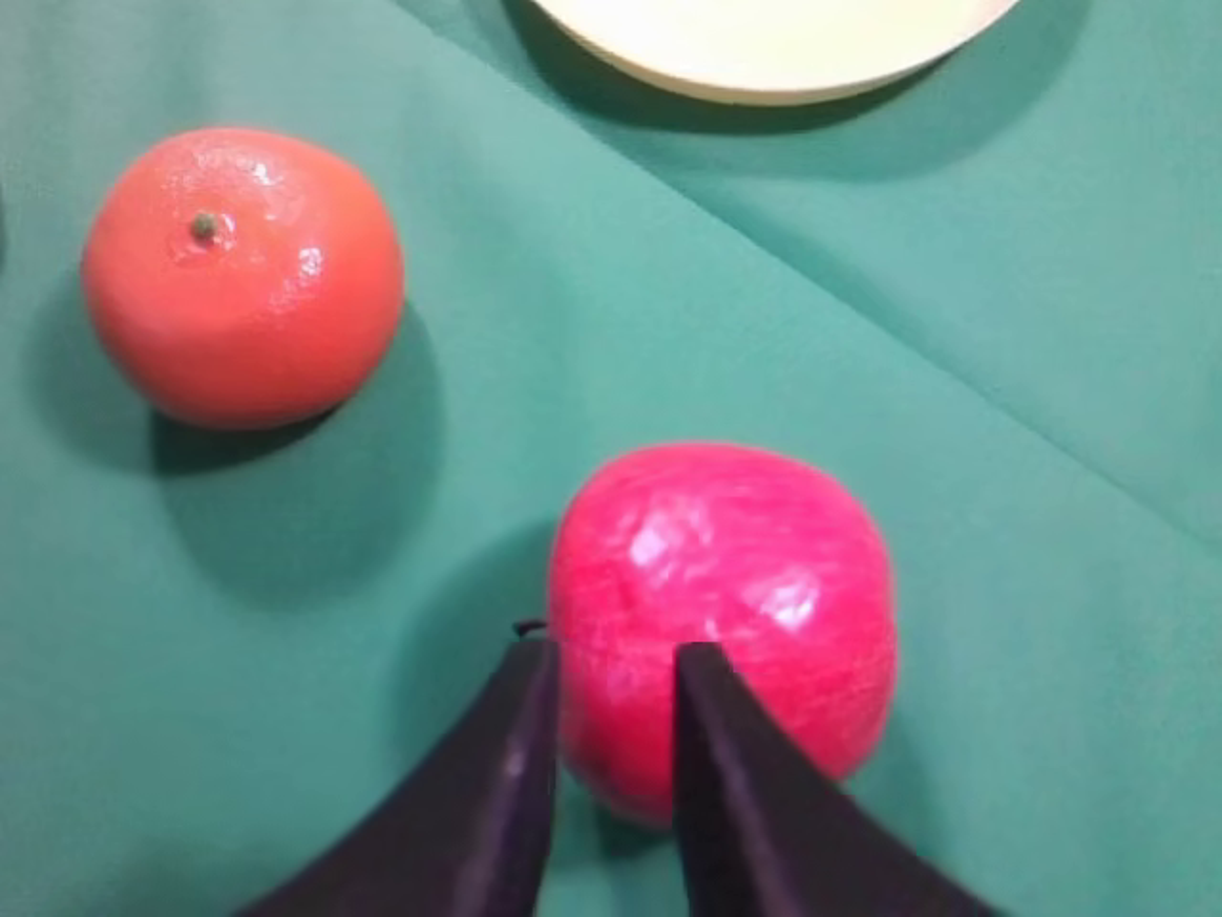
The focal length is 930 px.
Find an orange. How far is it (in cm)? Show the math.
Location: (241, 274)
Endpoints: (243, 128), (243, 428)
Apparent span = 428 - 128 = 300 px
Actual span ≈ 6.6 cm
Distance from the camera = focal length × actual span / apparent span = 930 × 6.6 / 300 = 20.5 cm
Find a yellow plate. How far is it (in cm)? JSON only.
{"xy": [774, 46], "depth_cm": 26.1}
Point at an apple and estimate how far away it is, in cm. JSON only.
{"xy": [726, 616], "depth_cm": 16.4}
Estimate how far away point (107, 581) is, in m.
0.24
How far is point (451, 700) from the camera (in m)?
0.23
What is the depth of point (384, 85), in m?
0.28
